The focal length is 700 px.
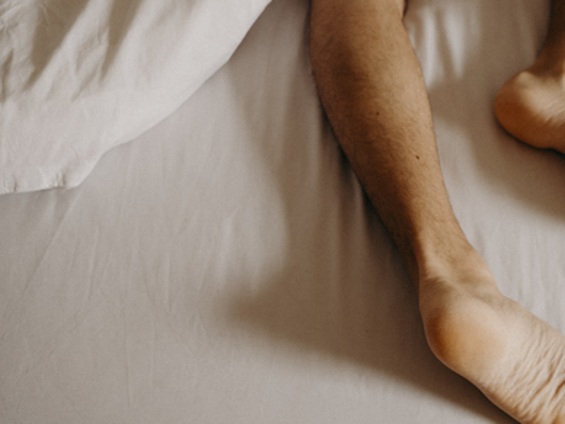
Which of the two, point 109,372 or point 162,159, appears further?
point 162,159

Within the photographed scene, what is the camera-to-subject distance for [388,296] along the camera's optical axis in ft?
2.41

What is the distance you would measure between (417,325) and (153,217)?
0.32 meters

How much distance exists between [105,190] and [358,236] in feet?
0.98

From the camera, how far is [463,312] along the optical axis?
2.04 feet

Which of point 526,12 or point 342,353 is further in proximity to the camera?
point 526,12

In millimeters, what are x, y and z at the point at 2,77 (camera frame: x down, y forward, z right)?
(-149, 809, -306)

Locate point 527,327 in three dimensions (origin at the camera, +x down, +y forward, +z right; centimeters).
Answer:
(11, 64, 23)

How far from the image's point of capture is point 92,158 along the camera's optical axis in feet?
2.69

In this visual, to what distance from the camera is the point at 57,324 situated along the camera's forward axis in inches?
29.3

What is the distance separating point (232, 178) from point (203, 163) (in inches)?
1.7

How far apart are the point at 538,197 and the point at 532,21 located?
29 centimetres

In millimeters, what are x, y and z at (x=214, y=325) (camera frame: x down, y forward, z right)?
(114, 728, -67)

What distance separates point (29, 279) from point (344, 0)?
49 cm

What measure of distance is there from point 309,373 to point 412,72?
15.1 inches

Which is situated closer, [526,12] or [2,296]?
[2,296]

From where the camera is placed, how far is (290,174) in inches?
32.4

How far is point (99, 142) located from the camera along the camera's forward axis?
0.81 metres

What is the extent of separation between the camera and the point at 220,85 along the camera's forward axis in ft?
2.99

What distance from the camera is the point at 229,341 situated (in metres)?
0.72

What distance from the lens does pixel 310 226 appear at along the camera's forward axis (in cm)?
78
